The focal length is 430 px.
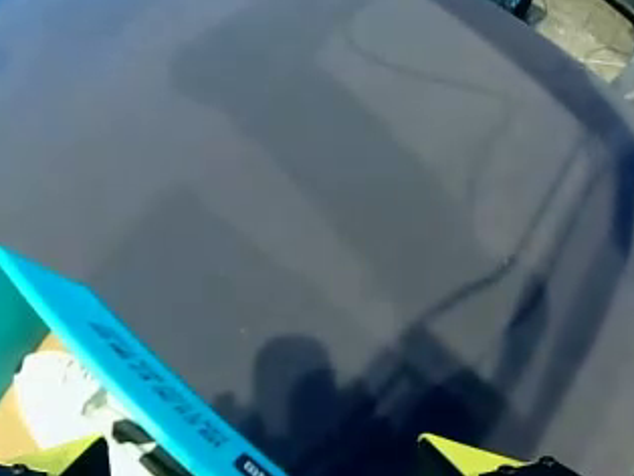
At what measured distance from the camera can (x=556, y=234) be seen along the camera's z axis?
410mm

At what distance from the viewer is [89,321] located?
293 mm

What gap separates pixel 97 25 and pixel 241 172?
0.361 metres

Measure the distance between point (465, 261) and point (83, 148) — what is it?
43.6 centimetres

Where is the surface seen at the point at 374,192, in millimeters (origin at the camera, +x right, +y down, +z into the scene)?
(57, -45, 420)

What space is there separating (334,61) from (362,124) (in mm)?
96

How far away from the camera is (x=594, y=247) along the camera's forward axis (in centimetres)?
40.6

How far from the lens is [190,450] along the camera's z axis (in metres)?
0.221

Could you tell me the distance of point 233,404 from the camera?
1.150 ft

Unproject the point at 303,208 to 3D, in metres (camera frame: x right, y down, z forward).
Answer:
(-0.012, -0.028, 0.413)

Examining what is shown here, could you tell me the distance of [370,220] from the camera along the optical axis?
410 mm

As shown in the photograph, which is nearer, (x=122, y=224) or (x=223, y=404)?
(x=223, y=404)

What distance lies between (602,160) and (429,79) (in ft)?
0.794

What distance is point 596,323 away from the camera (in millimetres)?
378

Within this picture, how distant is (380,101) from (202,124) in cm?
19.7

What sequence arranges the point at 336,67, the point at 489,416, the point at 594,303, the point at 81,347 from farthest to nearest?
1. the point at 336,67
2. the point at 594,303
3. the point at 489,416
4. the point at 81,347

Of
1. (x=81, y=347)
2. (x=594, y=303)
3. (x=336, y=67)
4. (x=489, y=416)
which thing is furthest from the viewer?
(x=336, y=67)

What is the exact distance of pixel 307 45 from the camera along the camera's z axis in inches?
19.18

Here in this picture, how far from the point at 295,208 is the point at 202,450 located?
0.803 ft

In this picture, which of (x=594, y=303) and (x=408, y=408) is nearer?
(x=408, y=408)

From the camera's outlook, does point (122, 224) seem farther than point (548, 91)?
No

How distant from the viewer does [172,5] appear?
522mm

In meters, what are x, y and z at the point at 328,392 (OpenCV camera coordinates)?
(0.012, 0.134, 0.356)
